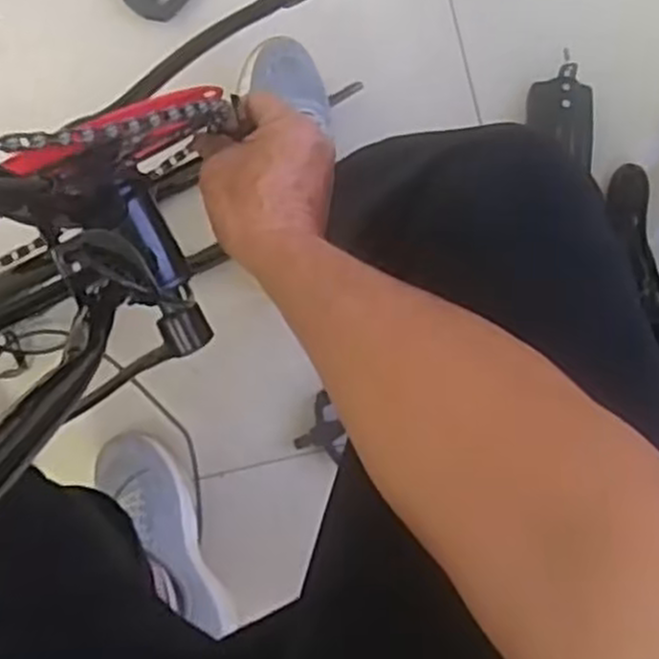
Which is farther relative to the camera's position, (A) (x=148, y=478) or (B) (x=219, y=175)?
(A) (x=148, y=478)

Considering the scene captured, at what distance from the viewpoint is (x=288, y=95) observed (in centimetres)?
80.0

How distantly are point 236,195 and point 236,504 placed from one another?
0.549 metres

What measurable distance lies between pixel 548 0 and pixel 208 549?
2.448ft

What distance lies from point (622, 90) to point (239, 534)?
676 millimetres

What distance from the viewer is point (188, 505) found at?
0.904 metres

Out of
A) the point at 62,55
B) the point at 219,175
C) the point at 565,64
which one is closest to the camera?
the point at 219,175

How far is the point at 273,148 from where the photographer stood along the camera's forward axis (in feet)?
1.467

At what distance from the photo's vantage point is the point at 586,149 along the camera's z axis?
2.748ft

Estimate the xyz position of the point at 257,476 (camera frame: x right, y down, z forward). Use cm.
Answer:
(-7.8, 16.0, 92.7)

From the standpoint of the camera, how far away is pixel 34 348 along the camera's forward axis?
0.950 m

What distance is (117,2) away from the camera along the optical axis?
0.952 meters

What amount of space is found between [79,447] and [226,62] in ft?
1.566

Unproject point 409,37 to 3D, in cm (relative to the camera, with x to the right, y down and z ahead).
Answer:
(9.6, -35.2, 87.6)

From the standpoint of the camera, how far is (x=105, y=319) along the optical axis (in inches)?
14.85

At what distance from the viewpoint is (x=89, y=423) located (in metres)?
0.953

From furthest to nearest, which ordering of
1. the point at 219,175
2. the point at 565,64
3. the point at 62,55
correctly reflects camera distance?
the point at 62,55 → the point at 565,64 → the point at 219,175

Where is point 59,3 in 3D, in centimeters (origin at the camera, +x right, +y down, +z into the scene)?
(-34.2, -41.5, 95.2)

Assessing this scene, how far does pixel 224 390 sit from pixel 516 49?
54.2cm

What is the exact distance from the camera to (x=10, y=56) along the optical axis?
96.1 cm

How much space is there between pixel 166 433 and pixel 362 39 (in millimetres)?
514

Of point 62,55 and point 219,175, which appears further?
point 62,55

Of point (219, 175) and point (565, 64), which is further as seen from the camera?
point (565, 64)
